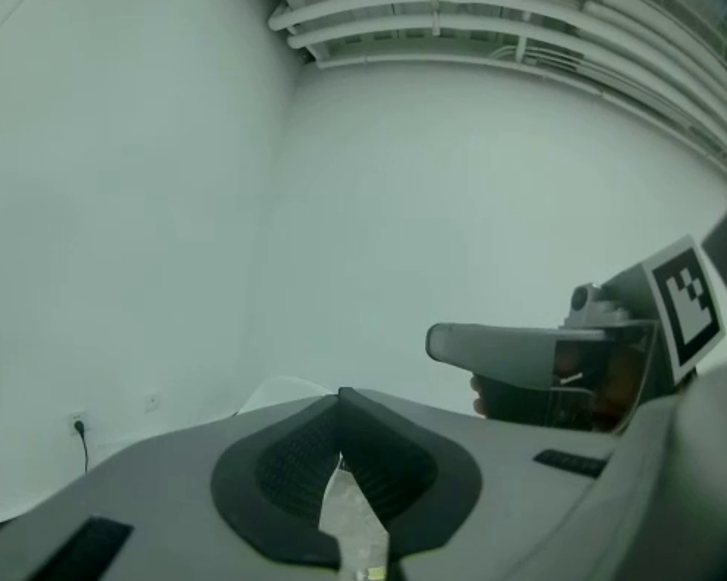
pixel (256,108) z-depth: 862 mm
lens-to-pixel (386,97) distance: 1005 mm
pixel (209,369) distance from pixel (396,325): 966 mm
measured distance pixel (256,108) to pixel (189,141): 477 mm
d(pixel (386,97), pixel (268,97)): 653 mm
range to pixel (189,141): 594 mm
